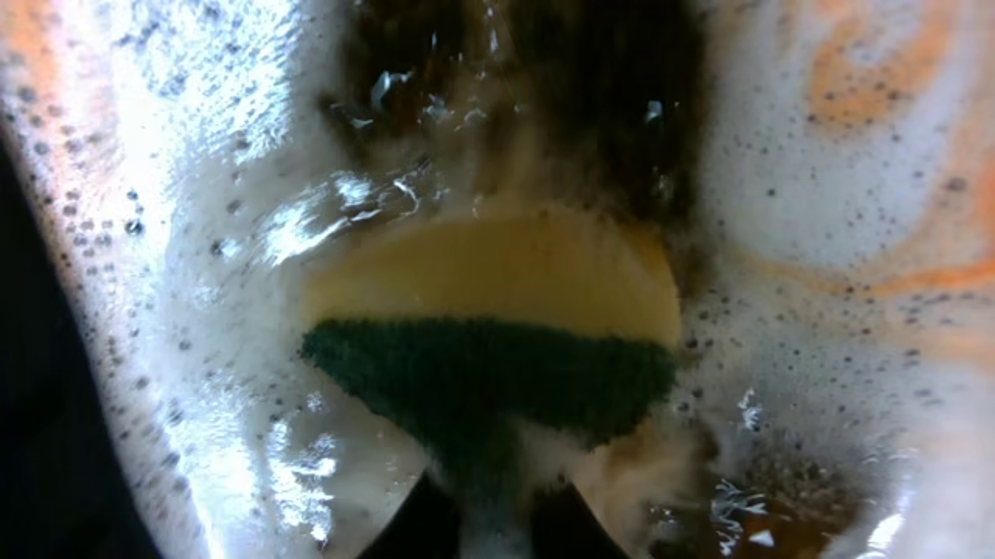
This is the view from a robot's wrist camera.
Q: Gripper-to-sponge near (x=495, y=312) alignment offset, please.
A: 1 mm right, 36 mm up
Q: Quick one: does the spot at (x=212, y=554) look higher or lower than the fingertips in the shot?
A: lower
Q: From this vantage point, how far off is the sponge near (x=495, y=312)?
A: 73 mm
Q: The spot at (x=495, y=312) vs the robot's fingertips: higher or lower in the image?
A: higher
